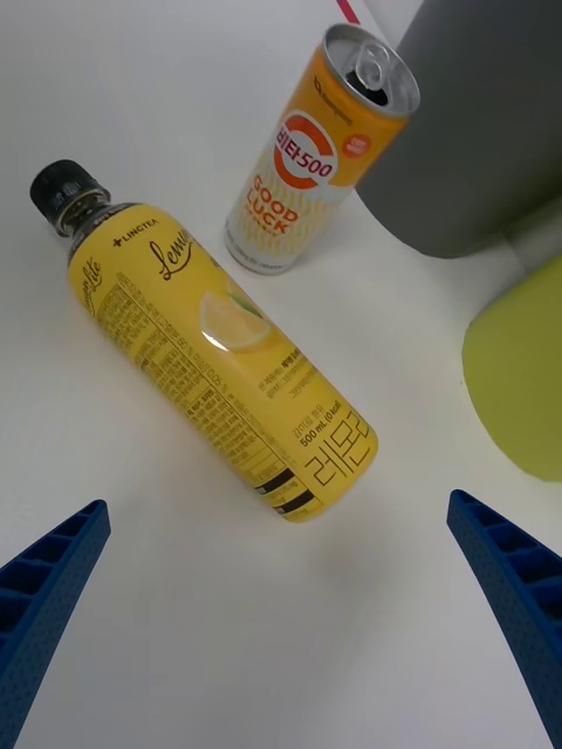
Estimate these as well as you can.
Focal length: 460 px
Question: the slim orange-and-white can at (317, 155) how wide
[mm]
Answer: 47 mm

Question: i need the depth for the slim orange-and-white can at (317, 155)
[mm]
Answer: 217 mm

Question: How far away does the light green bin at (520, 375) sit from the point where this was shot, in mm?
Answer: 310 mm

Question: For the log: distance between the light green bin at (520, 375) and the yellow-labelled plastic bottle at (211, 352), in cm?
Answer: 22.3 cm

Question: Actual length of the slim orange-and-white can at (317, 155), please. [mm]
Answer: 137 mm

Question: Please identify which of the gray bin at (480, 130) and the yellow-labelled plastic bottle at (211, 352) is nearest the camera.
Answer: the yellow-labelled plastic bottle

